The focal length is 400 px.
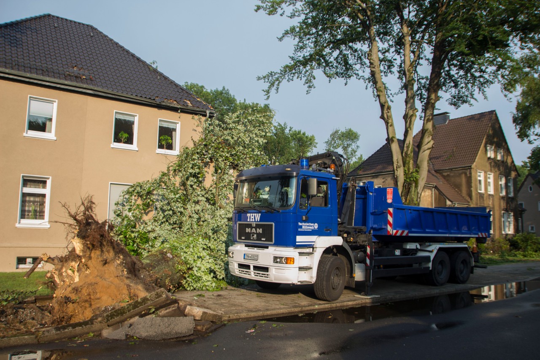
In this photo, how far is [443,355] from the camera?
5.31 m

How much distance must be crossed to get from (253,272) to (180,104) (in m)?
9.23

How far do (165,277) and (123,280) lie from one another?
1927 millimetres

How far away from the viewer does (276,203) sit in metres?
8.45

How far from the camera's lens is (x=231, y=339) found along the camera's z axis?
5.97 m

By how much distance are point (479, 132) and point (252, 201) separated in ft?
92.8

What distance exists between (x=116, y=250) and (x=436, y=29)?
48.3ft

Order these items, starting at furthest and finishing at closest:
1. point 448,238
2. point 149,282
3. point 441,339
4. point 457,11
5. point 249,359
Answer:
point 457,11, point 448,238, point 149,282, point 441,339, point 249,359

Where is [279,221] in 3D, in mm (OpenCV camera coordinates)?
(188, 864, 8266)

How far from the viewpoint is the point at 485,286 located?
1230 centimetres

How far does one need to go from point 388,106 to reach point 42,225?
1352cm

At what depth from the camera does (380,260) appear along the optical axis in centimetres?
989

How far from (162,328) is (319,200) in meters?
4.33

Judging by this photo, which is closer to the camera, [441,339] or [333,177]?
[441,339]

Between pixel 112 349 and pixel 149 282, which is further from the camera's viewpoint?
pixel 149 282

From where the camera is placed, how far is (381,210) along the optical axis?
1009 cm

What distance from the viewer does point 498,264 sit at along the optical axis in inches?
786

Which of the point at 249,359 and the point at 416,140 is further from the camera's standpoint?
the point at 416,140

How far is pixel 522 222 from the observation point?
115 ft

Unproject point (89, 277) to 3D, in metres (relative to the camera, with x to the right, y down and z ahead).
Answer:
(-3.15, 1.70, 6.96)

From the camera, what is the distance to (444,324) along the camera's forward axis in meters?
7.14

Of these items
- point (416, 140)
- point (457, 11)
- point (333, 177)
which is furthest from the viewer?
point (416, 140)

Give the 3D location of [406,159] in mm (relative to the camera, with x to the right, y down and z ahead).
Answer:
(5484, -831, 16062)
